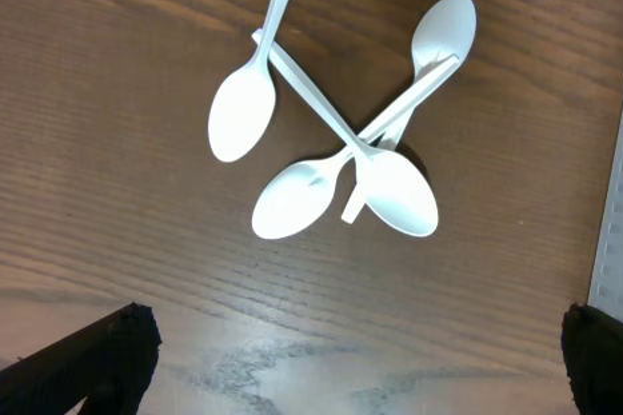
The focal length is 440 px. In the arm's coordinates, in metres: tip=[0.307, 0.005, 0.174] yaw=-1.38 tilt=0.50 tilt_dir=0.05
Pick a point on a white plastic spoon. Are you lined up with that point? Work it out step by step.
White plastic spoon: at (294, 202)
Where the gripper would land: (330, 239)
Gap right in the image ≈ -0.023 m
Gap up in the image ≈ 0.024 m
Image right, in the arm's axes = (cos(yaw), sin(yaw)) = (cos(-1.38), sin(-1.38)) = (0.190, -0.982)
Image up, in the arm's axes = (-sin(yaw), cos(yaw)) = (0.982, 0.190)
Move = gap right × image right + gap up × image up = -0.023 × (0.190, -0.982) + 0.024 × (0.982, 0.190) = (0.019, 0.027) m
Goal = tip + move = (0.307, 0.005) + (0.019, 0.027) = (0.326, 0.032) m
Length of the move = √(0.019² + 0.027²) = 0.033 m
Lined up (within 0.02 m)? 0.033 ≥ 0.02, so no
